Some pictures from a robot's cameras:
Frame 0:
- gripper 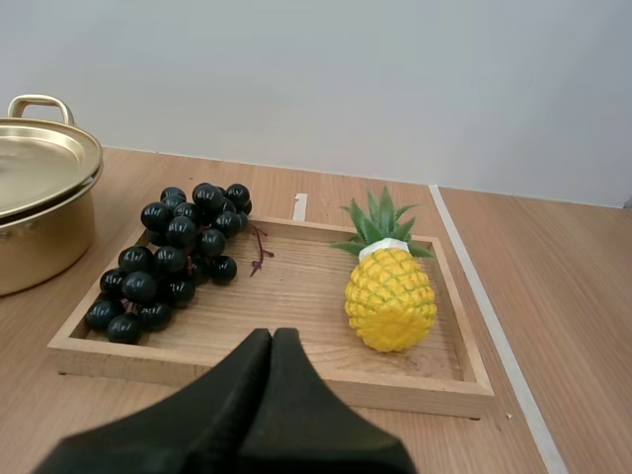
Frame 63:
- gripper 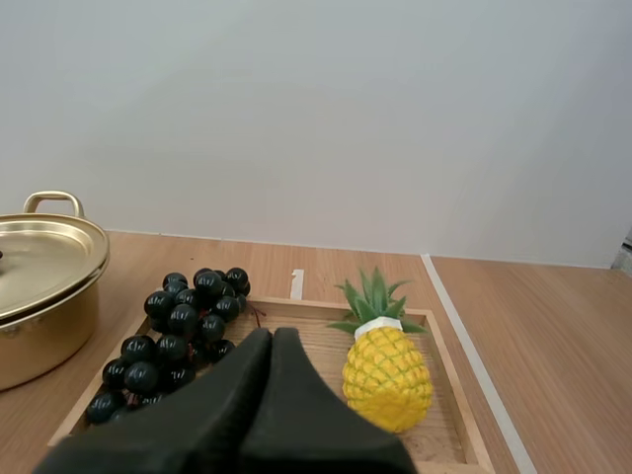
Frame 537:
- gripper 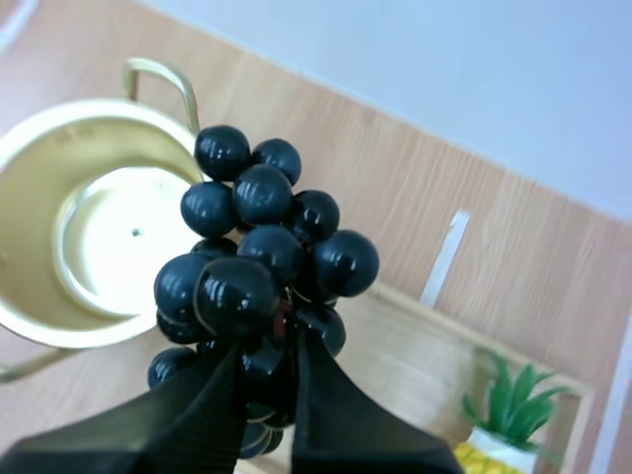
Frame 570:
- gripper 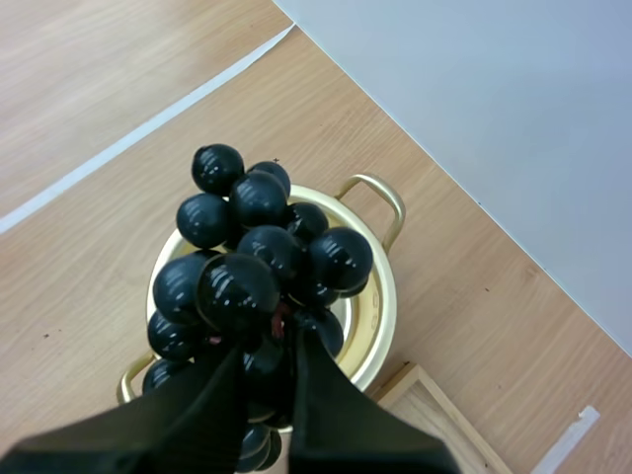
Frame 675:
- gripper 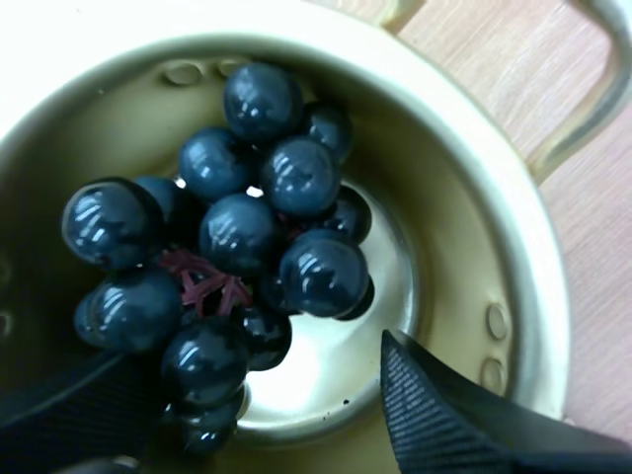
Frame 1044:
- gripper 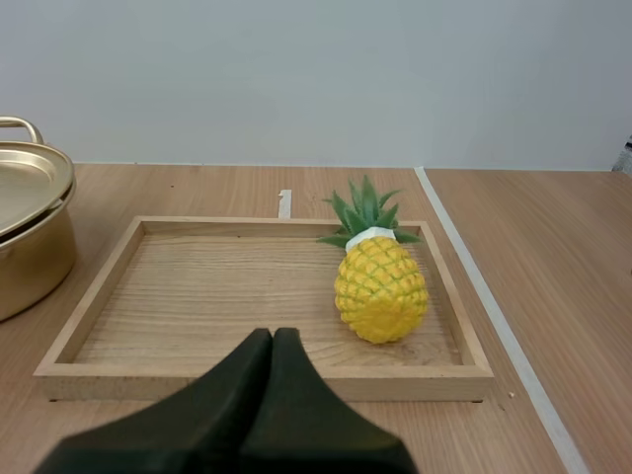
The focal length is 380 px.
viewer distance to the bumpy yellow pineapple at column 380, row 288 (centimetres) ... 22.1
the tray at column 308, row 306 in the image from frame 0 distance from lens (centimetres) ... 28.8
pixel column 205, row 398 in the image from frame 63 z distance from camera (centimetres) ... 6.8
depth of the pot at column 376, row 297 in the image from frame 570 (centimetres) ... 26.5
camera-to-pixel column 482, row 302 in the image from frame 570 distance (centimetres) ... 33.9
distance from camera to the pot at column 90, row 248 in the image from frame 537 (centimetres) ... 31.4
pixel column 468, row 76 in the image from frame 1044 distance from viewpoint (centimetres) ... 42.1
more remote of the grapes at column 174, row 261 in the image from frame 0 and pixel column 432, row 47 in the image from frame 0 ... pixel column 432, row 47 in the image from frame 0
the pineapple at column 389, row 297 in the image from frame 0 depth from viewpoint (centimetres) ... 22.8
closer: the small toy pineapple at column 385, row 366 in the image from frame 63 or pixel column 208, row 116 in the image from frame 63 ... small toy pineapple at column 385, row 366 in the image from frame 63
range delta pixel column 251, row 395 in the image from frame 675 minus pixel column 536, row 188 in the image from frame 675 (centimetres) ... 8.1
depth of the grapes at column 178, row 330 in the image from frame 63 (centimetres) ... 26.8
